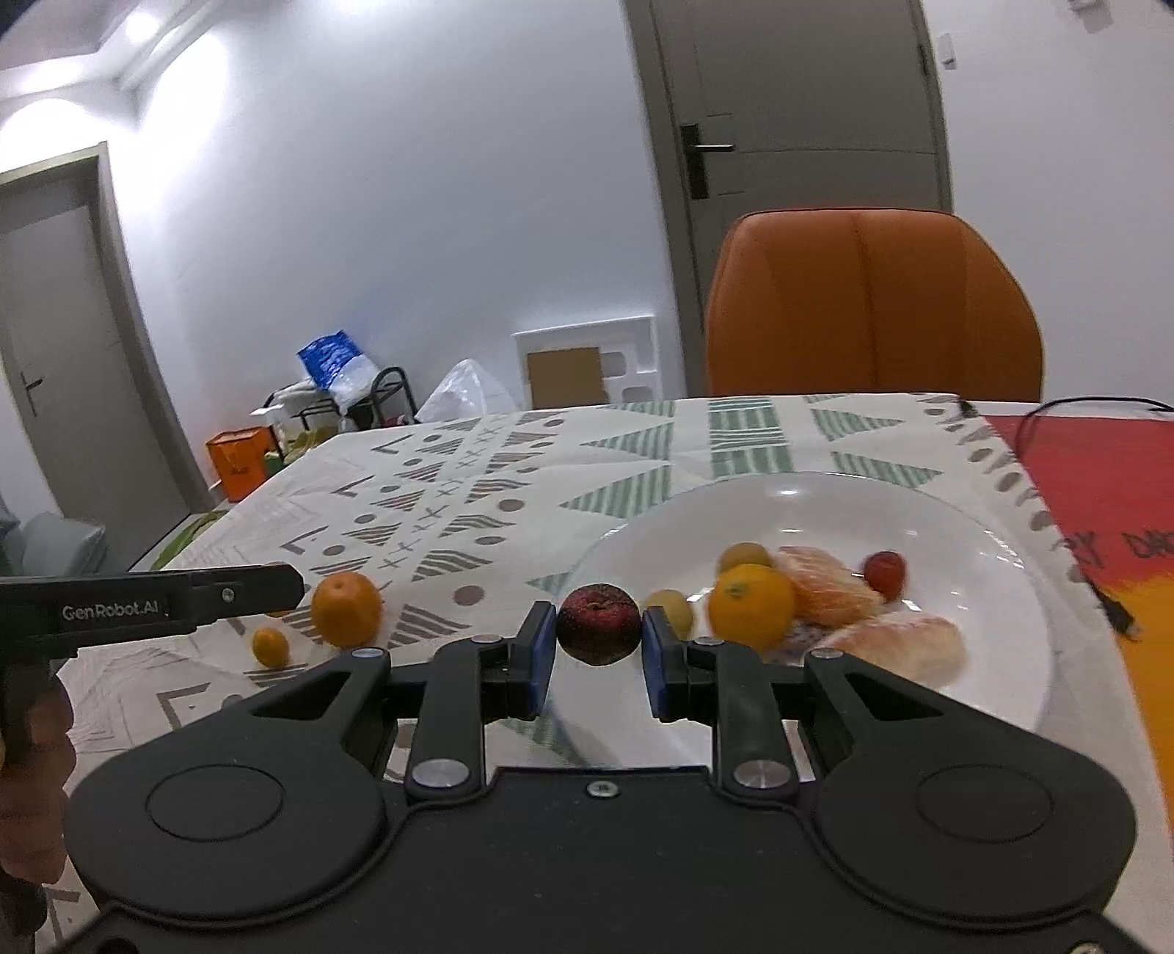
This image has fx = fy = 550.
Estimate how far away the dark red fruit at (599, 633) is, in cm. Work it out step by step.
True size ≈ 2.0 cm
Opposite edges: (599, 583), (599, 666)
Size in pixels = 666 - 583 = 83 px
Depth = focal length × true size / size in pixels = 550 × 2.0 / 83 = 13.3 cm
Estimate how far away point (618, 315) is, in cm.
165.7
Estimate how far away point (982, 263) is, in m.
0.557
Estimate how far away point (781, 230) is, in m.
0.633
